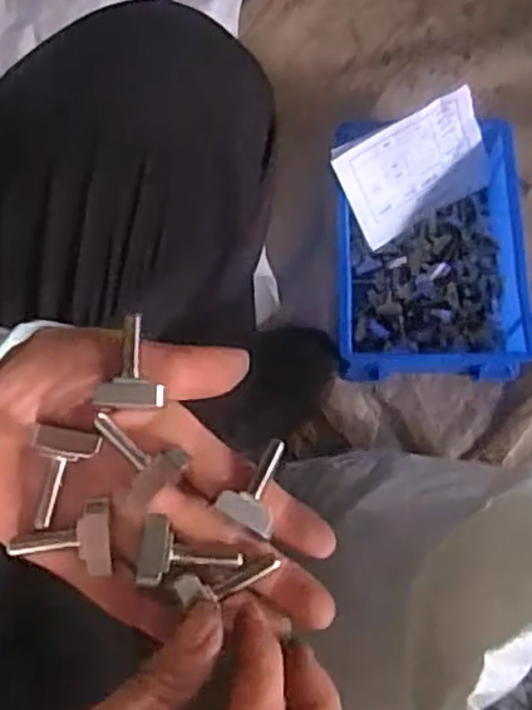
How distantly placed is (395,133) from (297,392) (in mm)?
260

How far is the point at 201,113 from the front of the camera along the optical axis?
1.186ft

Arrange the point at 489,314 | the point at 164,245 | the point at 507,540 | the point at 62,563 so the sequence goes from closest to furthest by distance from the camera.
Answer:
the point at 62,563
the point at 507,540
the point at 164,245
the point at 489,314

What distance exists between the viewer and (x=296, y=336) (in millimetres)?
724

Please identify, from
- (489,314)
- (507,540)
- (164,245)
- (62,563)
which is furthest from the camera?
(489,314)

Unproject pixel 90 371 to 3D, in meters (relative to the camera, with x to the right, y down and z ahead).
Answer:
(-0.063, 0.005, 0.282)

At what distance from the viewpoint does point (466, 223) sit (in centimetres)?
74.1

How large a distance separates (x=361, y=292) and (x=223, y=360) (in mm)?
461

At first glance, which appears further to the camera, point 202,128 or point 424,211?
point 424,211

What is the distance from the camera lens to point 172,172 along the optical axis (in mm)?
358

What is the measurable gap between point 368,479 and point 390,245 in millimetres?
249

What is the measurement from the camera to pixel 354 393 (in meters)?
0.71

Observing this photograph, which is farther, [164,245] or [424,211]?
[424,211]

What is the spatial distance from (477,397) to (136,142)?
464 mm

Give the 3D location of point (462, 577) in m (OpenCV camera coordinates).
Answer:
(0.090, 0.100, 0.346)

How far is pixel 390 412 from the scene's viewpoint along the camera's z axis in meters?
0.71

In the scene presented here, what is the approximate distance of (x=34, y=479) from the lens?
0.28 m

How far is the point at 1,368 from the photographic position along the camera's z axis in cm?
28.4

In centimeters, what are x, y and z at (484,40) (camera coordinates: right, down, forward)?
(25.2, -36.2, 82.6)

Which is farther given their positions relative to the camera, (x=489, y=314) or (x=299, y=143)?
(x=299, y=143)

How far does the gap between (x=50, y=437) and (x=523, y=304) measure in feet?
1.78

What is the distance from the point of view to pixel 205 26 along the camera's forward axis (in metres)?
0.38

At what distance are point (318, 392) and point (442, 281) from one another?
16.0cm
